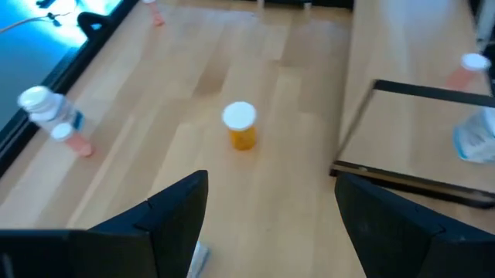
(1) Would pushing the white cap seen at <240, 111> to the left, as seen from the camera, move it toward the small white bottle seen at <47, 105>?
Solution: yes
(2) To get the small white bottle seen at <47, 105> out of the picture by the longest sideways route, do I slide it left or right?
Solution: right
